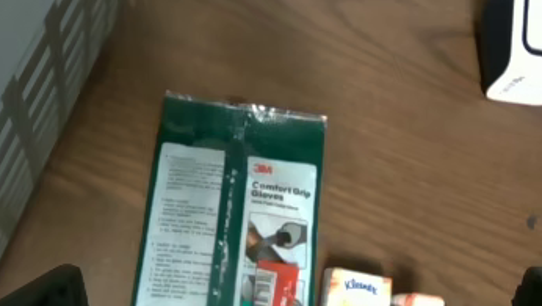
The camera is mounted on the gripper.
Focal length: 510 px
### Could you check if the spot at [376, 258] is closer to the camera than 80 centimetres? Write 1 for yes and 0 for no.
1

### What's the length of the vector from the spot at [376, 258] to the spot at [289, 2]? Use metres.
0.255

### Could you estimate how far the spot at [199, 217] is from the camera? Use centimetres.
40.3

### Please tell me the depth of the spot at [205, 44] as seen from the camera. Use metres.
0.459

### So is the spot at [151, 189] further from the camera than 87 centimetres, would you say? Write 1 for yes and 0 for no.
0

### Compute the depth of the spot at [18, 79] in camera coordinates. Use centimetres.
19.9

